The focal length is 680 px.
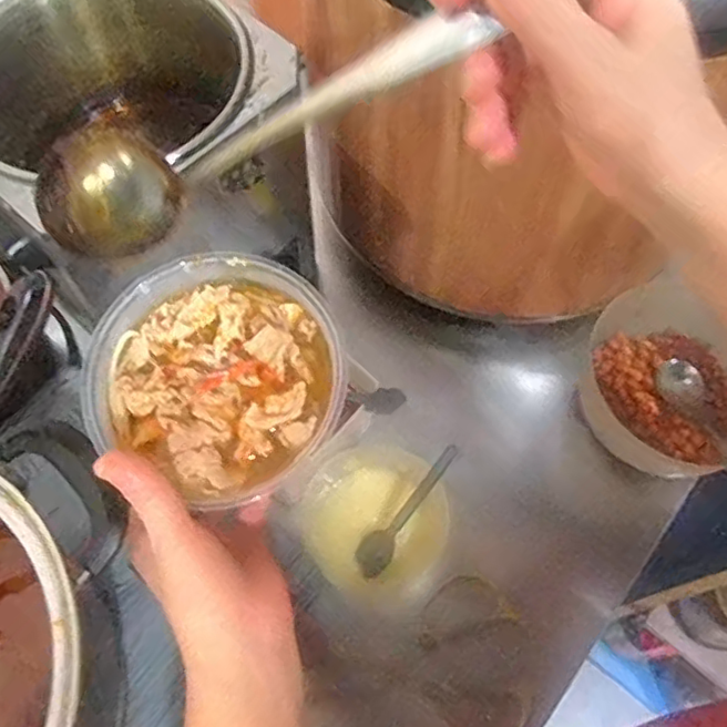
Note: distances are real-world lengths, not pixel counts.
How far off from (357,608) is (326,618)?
0.97 inches

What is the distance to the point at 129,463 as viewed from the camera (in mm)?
332

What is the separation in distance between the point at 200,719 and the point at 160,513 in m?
0.095

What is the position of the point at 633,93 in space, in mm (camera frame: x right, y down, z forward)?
(98, -98, 247)

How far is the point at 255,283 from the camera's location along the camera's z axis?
1.331 feet

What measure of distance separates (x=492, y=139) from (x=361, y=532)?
1.166 ft

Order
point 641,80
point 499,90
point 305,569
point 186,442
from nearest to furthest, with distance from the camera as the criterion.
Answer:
point 641,80
point 499,90
point 186,442
point 305,569

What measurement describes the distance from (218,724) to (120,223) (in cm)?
24.7

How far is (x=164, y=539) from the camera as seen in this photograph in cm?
33.0

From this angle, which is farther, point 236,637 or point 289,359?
point 289,359

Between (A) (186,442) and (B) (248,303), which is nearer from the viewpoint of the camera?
(A) (186,442)

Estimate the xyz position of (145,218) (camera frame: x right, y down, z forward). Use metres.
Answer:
(-0.114, -0.076, 0.356)

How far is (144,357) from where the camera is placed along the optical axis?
0.390m

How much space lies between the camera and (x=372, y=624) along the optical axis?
515mm

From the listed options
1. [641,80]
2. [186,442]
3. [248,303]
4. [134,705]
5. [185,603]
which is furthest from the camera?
[134,705]

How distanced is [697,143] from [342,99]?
0.498 feet

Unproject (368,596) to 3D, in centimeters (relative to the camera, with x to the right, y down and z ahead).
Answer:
(0.4, 18.0, 52.3)

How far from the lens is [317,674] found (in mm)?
495

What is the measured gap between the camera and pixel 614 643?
1.201 metres

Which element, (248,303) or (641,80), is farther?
(248,303)

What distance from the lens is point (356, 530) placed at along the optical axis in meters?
0.545

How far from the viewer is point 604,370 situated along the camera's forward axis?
594 mm

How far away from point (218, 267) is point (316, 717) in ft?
1.070
